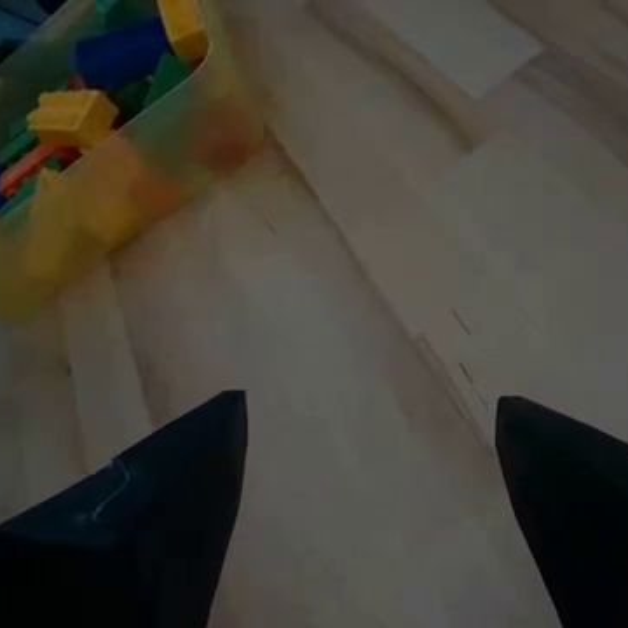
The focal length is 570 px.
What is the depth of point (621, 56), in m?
0.26
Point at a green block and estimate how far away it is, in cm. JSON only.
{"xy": [23, 142], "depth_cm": 42.0}
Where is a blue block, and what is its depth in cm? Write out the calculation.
Location: (116, 54)
Opposite edges: (79, 71), (168, 42)
Size in pixels = sqrt((168 - 79)^2 + (71 - 42)^2) = 94 px
Physical size ≈ 6.1 cm
Distance from the camera = focal length * physical size / size in pixels = 570 * 6.1 / 94 = 37.0 cm
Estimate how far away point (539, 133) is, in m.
0.26
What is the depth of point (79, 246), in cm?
37.1
